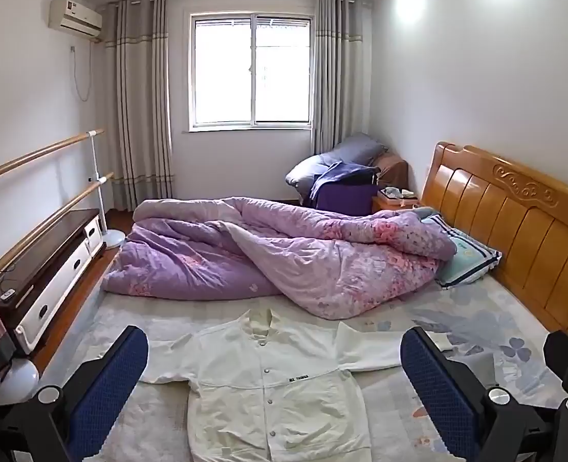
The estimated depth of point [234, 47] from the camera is 2.855 metres.
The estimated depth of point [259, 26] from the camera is 2.794 metres.
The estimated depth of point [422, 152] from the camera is 2.243 metres.
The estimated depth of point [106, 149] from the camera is 2.906 metres.
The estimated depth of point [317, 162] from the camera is 2.855 metres.
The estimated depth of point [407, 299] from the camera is 1.201 metres.
